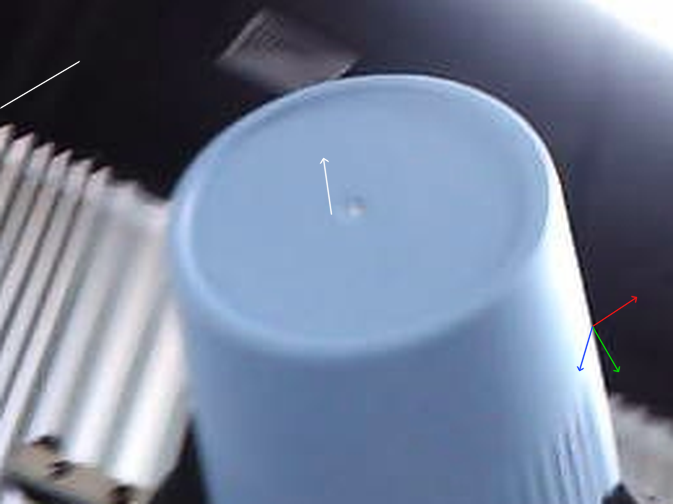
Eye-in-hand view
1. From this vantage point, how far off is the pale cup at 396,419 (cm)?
The estimated depth of the pale cup at 396,419 from the camera is 15.3 cm.
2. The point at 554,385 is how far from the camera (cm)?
Measured from the camera, the point at 554,385 is 16.0 cm away.
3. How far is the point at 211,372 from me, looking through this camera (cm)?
The depth at the point at 211,372 is 16.4 cm.
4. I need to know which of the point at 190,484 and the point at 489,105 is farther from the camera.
Checking the point at 190,484 against the point at 489,105, the farther from the camera turns out to be the point at 190,484.
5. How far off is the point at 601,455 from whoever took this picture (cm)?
The depth at the point at 601,455 is 17.2 cm.
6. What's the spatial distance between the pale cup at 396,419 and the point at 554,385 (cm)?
Measured in 3D, the distance from the pale cup at 396,419 to the point at 554,385 is 2.3 cm.
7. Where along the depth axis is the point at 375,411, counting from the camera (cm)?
The depth at the point at 375,411 is 15.3 cm.
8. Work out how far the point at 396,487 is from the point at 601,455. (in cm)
As the crow flies, the point at 396,487 to the point at 601,455 is 3.3 cm.
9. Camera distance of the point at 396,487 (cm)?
The range from the camera to the point at 396,487 is 15.8 cm.
